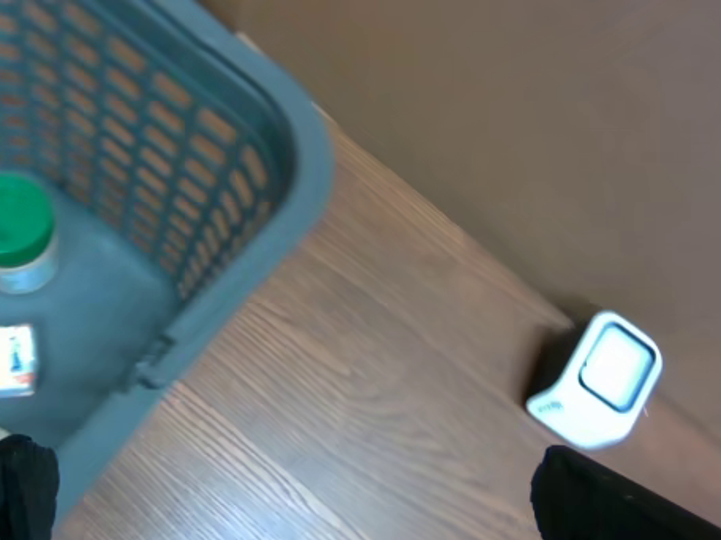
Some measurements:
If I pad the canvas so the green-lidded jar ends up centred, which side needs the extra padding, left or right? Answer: left
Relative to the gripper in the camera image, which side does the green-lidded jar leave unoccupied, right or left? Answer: right
